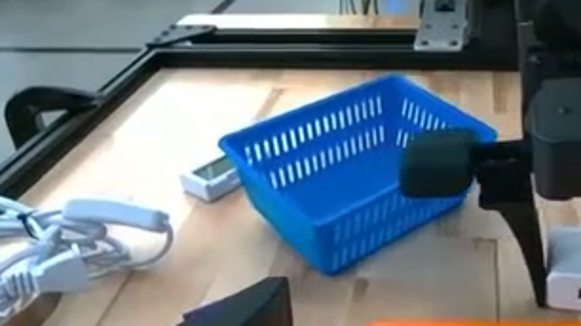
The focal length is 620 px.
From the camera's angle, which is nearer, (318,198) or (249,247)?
(249,247)

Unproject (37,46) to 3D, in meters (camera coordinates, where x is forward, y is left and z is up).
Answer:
(3.579, 1.302, 0.608)

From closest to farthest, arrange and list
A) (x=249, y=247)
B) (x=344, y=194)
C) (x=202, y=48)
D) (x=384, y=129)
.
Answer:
1. (x=249, y=247)
2. (x=344, y=194)
3. (x=384, y=129)
4. (x=202, y=48)

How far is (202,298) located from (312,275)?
0.219ft

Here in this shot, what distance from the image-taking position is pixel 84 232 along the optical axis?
407 millimetres

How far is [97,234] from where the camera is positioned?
0.411m

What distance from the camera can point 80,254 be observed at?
363mm

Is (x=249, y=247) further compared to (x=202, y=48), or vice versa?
(x=202, y=48)

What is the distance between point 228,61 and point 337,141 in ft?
0.845

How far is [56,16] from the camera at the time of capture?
3995 millimetres

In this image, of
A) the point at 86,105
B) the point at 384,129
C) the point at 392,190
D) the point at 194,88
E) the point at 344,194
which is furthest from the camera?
the point at 194,88

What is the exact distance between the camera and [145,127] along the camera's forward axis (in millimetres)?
593

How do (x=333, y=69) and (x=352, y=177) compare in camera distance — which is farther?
(x=333, y=69)

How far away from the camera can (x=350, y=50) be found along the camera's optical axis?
26.05 inches

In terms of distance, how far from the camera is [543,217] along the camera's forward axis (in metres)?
0.400

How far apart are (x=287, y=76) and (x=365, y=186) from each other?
233 mm

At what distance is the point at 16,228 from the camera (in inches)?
16.97

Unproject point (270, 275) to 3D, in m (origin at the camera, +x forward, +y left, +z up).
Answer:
(0.392, 0.011, -0.071)

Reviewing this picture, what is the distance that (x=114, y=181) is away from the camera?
1.700 feet

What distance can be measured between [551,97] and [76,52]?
3.445 meters

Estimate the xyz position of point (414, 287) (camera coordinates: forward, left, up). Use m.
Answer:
(0.360, -0.074, -0.075)

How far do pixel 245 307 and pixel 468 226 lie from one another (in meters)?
0.336
